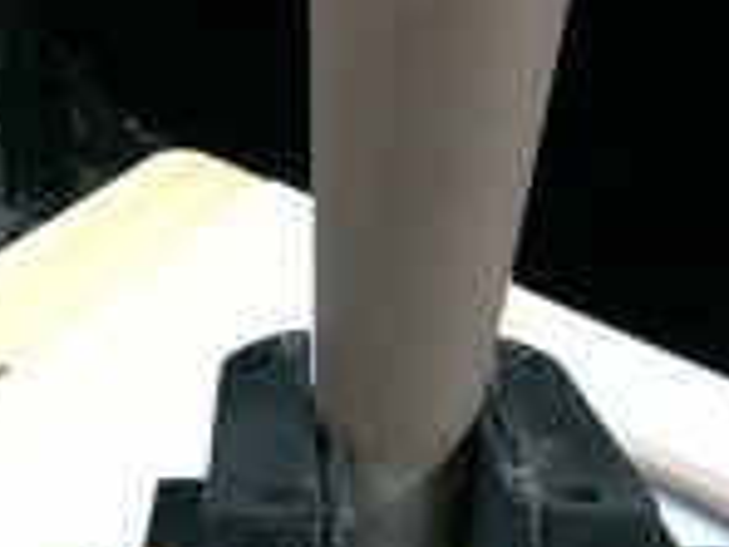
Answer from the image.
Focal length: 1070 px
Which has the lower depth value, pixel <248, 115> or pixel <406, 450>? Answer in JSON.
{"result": "pixel <406, 450>"}

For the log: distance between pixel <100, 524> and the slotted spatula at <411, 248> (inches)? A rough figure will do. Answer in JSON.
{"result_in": 15}

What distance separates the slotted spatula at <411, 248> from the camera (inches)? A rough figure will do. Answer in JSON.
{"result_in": 3}

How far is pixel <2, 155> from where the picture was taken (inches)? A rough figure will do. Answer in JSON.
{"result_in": 63}

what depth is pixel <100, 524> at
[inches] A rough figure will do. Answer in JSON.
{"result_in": 17}

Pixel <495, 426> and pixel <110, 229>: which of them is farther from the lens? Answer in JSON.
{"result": "pixel <110, 229>"}

